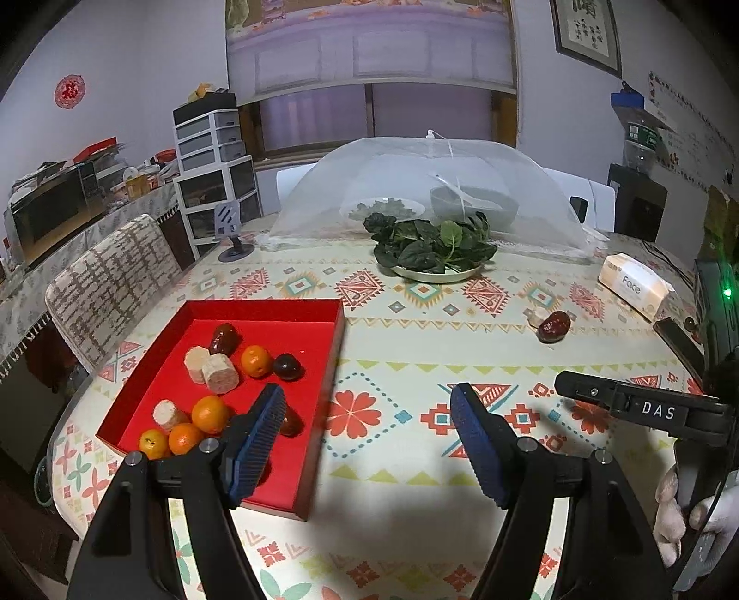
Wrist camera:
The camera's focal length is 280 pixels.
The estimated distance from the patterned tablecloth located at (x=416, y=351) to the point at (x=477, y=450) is 22.2 cm.
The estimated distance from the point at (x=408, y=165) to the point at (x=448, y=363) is 45.7 cm.
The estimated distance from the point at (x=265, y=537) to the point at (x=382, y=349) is 22.2 cm.
